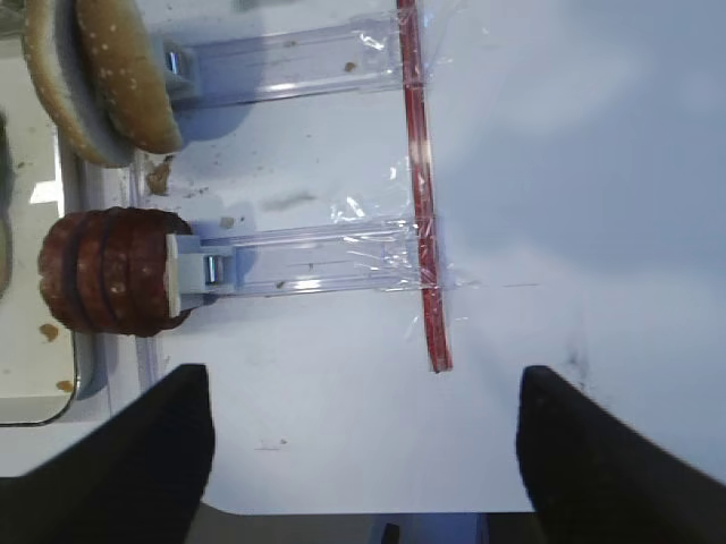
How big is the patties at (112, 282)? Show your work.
Physical span ≈ 6.1 cm
Opposite edges: (110, 332), (116, 208)
Span in pixels = √((116 - 110)² + (332 - 208)²) = 124 px
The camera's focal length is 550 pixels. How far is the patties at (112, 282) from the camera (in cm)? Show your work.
Depth = focal length × physical span / span in pixels = 550 × 6.1 / 124 = 27.1 cm
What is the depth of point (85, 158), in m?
0.256
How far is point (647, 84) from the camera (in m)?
0.278
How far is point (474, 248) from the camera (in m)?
0.293
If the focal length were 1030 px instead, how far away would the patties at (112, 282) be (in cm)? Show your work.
Depth = focal length × physical span / span in pixels = 1030 × 6.1 / 124 = 50.7 cm
